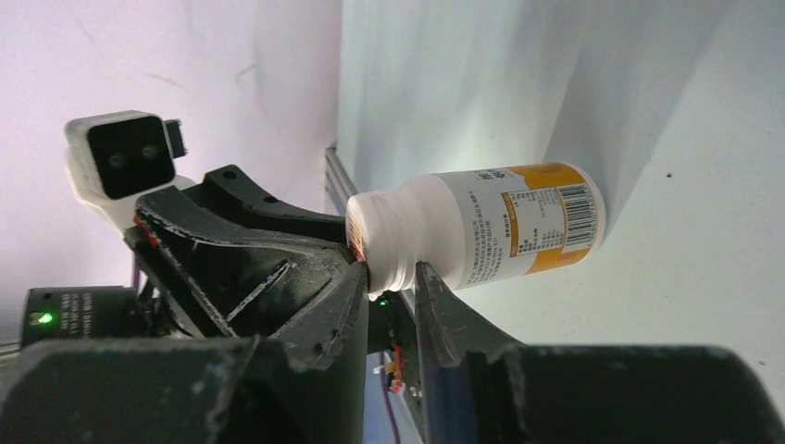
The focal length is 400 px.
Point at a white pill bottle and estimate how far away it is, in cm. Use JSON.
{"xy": [500, 224], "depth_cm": 15.3}
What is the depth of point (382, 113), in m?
0.40
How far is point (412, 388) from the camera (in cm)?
38.2
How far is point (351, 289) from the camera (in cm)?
11.2
